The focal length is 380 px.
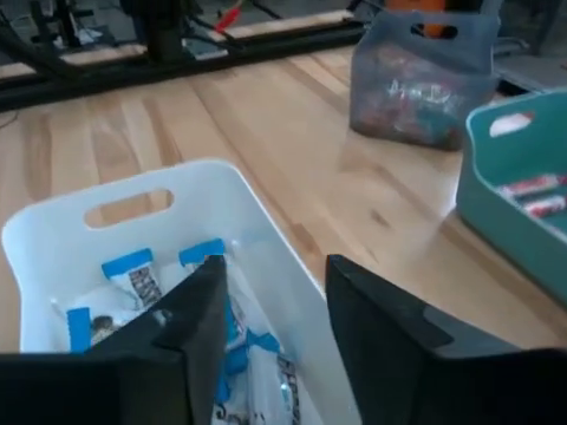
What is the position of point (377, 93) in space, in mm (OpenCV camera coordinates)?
(92, -118, 388)

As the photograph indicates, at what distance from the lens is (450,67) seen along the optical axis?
0.502 metres

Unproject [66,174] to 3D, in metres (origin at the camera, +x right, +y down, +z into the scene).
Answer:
(-0.218, -0.039, 0.366)

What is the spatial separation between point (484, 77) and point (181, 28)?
38.3 cm

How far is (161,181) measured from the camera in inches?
9.36

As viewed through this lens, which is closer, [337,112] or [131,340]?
[131,340]

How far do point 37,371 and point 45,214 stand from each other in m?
0.215

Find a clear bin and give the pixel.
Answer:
(423, 71)

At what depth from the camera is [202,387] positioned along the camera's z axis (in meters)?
0.069

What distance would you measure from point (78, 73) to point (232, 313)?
16.95 inches

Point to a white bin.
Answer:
(129, 202)

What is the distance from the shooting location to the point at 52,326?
0.215 meters

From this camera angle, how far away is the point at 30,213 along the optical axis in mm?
206

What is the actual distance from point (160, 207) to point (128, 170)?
72 mm

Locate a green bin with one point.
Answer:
[488, 177]

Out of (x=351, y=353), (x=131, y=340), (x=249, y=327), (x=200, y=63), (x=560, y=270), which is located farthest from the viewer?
(x=200, y=63)

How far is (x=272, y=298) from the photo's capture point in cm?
23.2

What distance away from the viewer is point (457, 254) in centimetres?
29.9

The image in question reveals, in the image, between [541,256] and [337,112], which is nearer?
[541,256]

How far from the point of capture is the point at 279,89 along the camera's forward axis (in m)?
0.513
